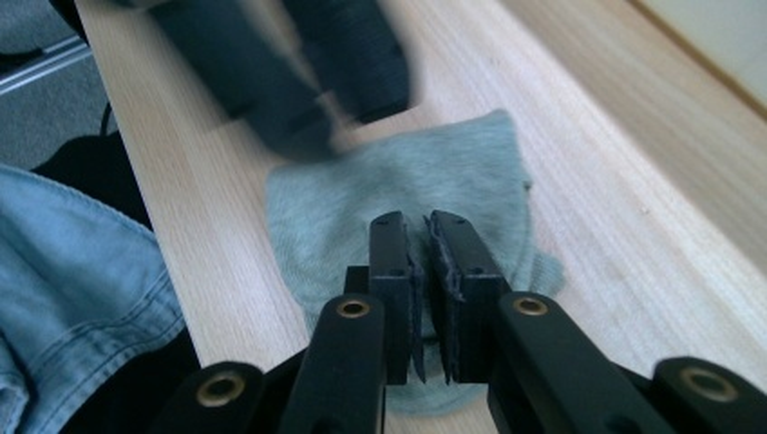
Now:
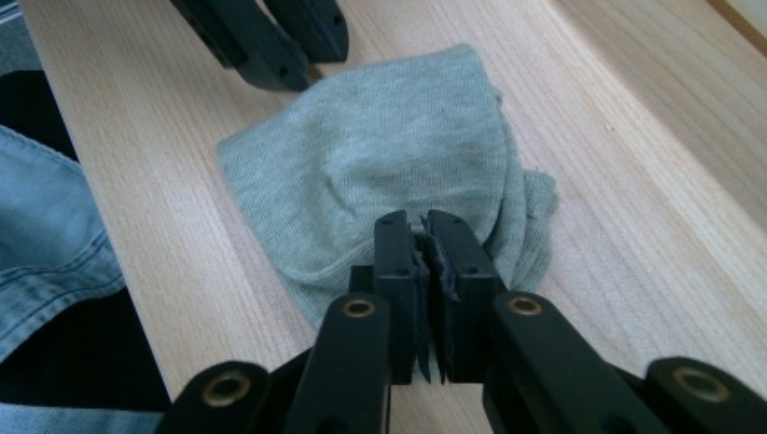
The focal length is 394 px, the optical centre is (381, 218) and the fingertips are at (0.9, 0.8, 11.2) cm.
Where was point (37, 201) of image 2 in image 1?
[98, 257]
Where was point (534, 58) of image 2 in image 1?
[571, 143]
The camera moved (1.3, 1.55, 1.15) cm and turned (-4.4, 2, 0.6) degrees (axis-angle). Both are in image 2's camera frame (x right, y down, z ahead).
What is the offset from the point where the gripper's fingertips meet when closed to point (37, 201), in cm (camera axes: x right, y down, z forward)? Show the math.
Match in image 1: (98, 257)
Lens distortion: small
Corrected for the turn = (98, 257) rotated by (4.4, -2, -0.6) degrees = (78, 230)
Parallax in x = 78 - 37 = 41 px
Pixels from centre = 78 - 381 = -303 px
Depth = (focal length * move right - pixels from centre * move ahead) / parallax = (394 * 1.3 - (-303) * 1.15) / 41 = (512.2 - (-348.45)) / 41 = 860.65 / 41 = 21.0 cm
Right of the camera ≈ -18.6 cm
Down from the camera ≈ -0.9 cm
Offset = (right, down, depth) - fingertips = (-18.6, -0.9, 21.0) - (0.9, 0.8, 11.2) = (-19.5, -1.7, 9.8) cm
Between the fingers? no
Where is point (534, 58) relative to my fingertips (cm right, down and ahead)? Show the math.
Match in image 1: (571, 143)
Lens distortion: small
Corrected for the turn = (571, 143) rotated by (4.4, -2, -0.6) degrees = (557, 111)
Parallax in y = 111 - 58 = 53 px
Pixels from centre = 111 - 218 = -107 px
Depth = (focal length * move down - pixels from centre * move ahead) / parallax = (394 * 1.55 - (-107) * 1.15) / 53 = (610.7 - (-123.05)) / 53 = 733.75 / 53 = 13.8 cm
Right of the camera = (x - centre x) * depth / focal length = (534 - 381) * 13.8 / 394 = 5.4 cm
Down from the camera = (y - centre y) * depth / focal length = (58 - 218) * 13.8 / 394 = -5.6 cm
Offset = (right, down, depth) - fingertips = (5.4, -5.6, 13.8) - (0.9, 0.8, 11.2) = (4.5, -6.4, 2.6) cm
Between the fingers? no
